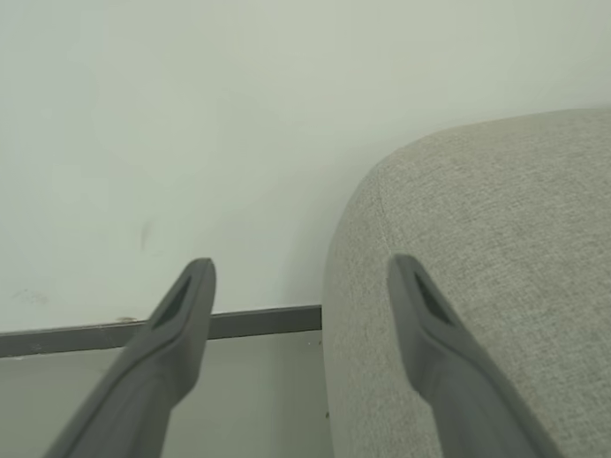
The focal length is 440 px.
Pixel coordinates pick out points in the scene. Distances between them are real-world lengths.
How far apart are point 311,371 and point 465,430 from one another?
0.472 m

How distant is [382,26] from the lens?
351mm

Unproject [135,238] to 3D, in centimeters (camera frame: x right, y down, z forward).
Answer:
(-18.3, 1.1, 46.4)

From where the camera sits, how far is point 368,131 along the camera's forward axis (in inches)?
15.90

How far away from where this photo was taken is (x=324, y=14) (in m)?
0.344

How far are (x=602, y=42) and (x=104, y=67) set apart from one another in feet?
1.319

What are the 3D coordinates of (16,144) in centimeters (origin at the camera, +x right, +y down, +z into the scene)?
(-26.7, -7.9, 39.2)

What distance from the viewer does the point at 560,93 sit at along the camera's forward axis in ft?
1.282

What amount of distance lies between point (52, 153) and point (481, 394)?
43.4cm

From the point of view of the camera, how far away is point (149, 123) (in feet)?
1.273

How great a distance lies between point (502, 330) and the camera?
0.507ft

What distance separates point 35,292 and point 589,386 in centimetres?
55.5

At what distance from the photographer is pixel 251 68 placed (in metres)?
0.364

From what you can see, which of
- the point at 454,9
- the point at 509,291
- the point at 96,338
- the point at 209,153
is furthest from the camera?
the point at 96,338

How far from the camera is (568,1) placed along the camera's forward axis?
0.345 metres

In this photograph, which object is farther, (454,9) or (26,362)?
(26,362)

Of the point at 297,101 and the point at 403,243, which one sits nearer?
the point at 403,243

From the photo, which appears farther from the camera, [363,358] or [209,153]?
[209,153]

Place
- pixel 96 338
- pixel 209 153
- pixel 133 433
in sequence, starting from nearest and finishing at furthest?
pixel 133 433 < pixel 209 153 < pixel 96 338

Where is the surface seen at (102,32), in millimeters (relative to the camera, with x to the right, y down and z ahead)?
(-159, -155, 341)

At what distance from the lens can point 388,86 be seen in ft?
1.247

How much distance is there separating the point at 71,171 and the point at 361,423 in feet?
1.185

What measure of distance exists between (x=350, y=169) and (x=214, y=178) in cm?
13.2
